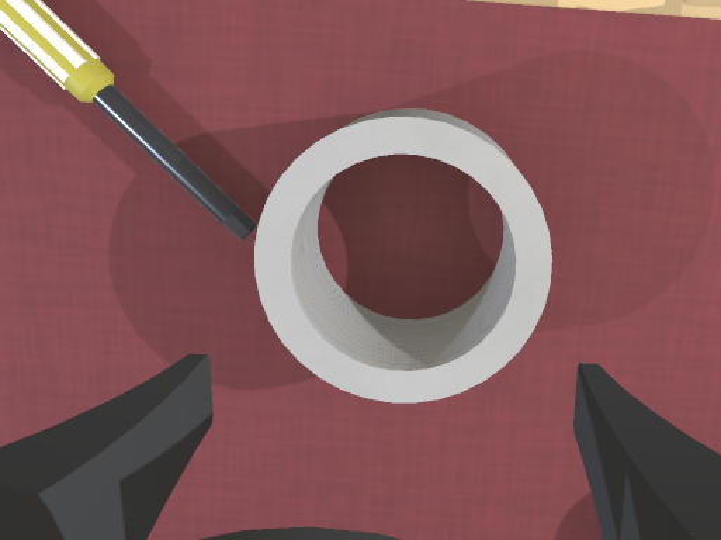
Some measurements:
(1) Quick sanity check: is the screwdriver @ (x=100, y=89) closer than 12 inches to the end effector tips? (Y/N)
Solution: Y
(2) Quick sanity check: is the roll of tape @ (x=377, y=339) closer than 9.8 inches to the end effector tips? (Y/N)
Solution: Y
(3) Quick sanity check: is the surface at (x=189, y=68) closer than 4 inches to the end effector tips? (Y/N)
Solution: N
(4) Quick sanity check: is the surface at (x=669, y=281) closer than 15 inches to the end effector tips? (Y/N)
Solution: Y
